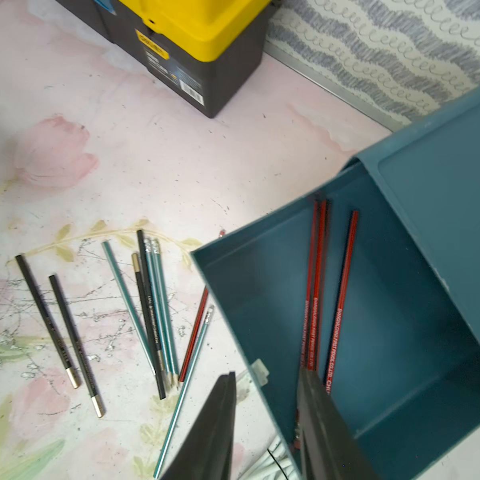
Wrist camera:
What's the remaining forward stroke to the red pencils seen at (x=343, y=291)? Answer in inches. 5.0 inches
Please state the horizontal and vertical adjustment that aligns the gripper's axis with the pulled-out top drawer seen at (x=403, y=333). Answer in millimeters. right 122 millimeters and down 92 millimeters
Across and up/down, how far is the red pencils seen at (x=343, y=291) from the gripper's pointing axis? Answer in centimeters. right 6.8 centimeters and down 5.8 centimeters
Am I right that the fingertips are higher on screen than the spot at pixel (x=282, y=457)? yes
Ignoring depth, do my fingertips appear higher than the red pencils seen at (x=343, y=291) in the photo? no
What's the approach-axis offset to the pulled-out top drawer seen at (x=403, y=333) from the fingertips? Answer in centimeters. 11.5 centimeters
